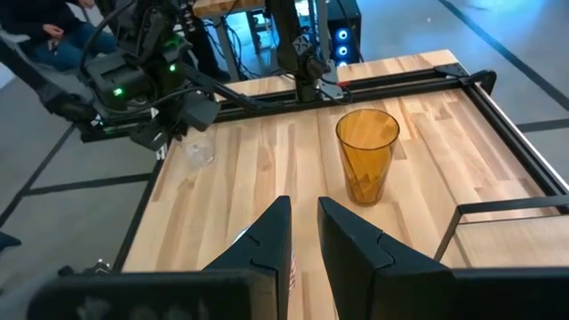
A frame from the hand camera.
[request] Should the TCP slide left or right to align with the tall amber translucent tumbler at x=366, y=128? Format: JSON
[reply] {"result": "right"}
